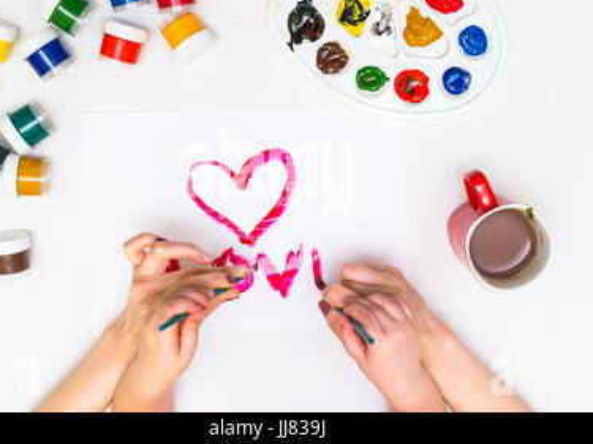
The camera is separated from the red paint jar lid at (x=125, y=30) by 58 cm.
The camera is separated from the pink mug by 59 cm.
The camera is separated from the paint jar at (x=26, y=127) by 59 cm.
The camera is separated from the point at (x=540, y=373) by 63 cm.
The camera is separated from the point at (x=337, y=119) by 62 cm.
